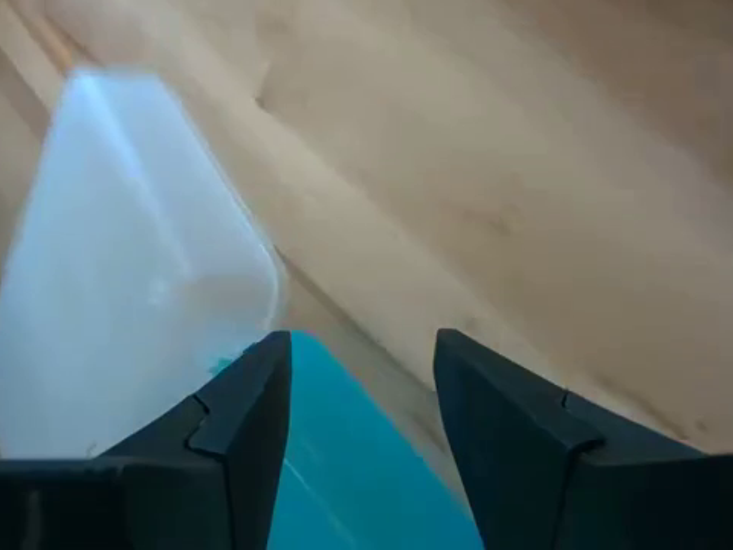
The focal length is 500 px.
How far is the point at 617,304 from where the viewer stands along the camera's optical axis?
0.386ft

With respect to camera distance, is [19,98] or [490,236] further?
[19,98]

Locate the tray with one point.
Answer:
[122, 291]

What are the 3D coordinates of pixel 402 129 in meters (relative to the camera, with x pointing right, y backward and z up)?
(0.010, -0.144, 0.042)

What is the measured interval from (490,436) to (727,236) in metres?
0.07

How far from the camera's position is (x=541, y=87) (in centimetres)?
12.2

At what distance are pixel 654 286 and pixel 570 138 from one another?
38 mm

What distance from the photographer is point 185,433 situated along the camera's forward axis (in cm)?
6.1

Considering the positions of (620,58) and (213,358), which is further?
(213,358)

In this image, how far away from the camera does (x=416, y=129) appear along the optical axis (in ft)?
0.47

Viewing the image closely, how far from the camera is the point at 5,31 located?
29.5cm

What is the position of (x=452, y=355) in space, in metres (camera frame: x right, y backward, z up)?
(0.016, -0.096, -0.015)

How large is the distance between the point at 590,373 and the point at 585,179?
0.05 metres

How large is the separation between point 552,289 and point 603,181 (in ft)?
0.09

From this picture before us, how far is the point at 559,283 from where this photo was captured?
4.89 inches

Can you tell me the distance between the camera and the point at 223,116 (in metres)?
0.19

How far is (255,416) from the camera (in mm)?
69

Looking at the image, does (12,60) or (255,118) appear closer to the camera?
(255,118)
